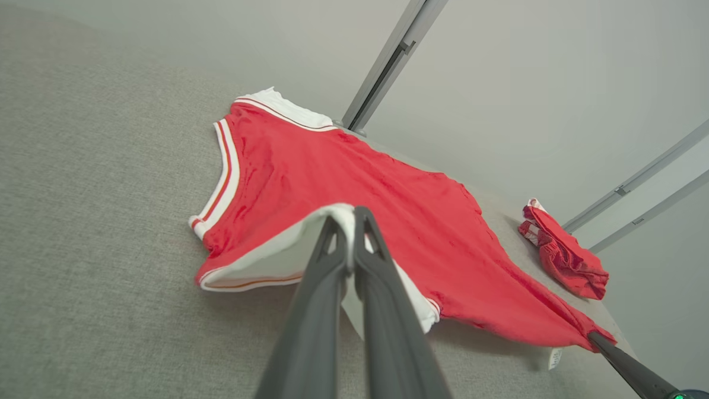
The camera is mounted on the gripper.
**Question:** Need the closer of point <607, 242> and point <125, 389> to the camera. Reply in plain English.
**Answer:** Out of point <607, 242> and point <125, 389>, closest to the camera is point <125, 389>.

**Question:** How much distance separates the camera from point <184, 32>? Reply in plain English.
**Answer:** As far as I can tell, point <184, 32> is 620 mm from the camera.

**Question:** At what distance from the camera does point <185, 33> appear? Reply in plain English.
**Answer:** Seen from the camera, point <185, 33> lies at a depth of 622 mm.

**Question:** which one is more distant point <551, 173> or point <475, 360>
Reply in plain English.
**Answer:** Of point <551, 173> and point <475, 360>, the one with the larger depth is point <551, 173>.

**Question:** How far is point <397, 121> from where the picture was taken? Reply in plain English.
**Answer:** Along the camera's viewing axis, point <397, 121> is 836 mm out.

**Question:** Say how far point <184, 32> is from point <475, 360>. Reply in plain English.
**Answer:** The distance from point <184, 32> to point <475, 360> is 796 mm.

**Question:** Give the 3D distance separating point <185, 33> and point <551, 173>. Reply in plain English.
**Answer:** The 3D distance between point <185, 33> and point <551, 173> comes to 1170 mm.

**Question:** How far is point <125, 389> away from point <607, 242>? Reply in plain English.
**Answer:** The distance from point <125, 389> to point <607, 242> is 1501 mm.

